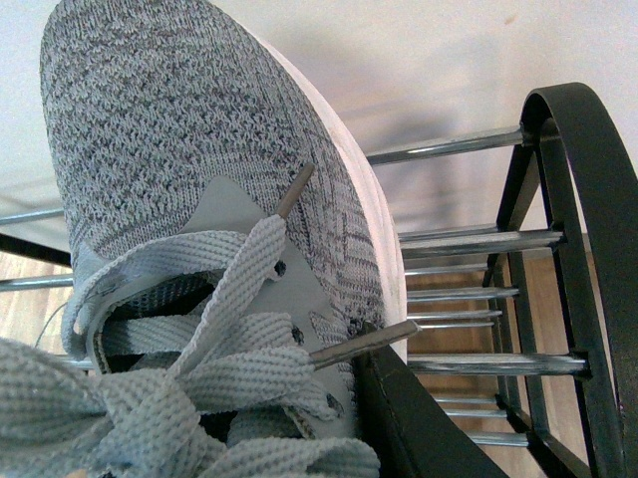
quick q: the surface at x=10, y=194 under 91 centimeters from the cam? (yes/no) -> yes
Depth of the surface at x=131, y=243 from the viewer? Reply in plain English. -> The estimated depth of the surface at x=131, y=243 from the camera is 9.1 centimeters.
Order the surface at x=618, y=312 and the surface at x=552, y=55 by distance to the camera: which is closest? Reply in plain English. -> Of the surface at x=618, y=312 and the surface at x=552, y=55, the one in front from the camera's view is the surface at x=618, y=312.
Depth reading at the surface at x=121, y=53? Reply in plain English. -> Along the camera's viewing axis, the surface at x=121, y=53 is 11.2 centimeters out.
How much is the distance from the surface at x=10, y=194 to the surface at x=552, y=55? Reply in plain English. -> Straight-line distance, the surface at x=10, y=194 to the surface at x=552, y=55: 48.3 centimeters.
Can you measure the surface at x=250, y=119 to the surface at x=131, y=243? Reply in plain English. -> Going straight from the surface at x=250, y=119 to the surface at x=131, y=243 covers 4.2 centimeters.
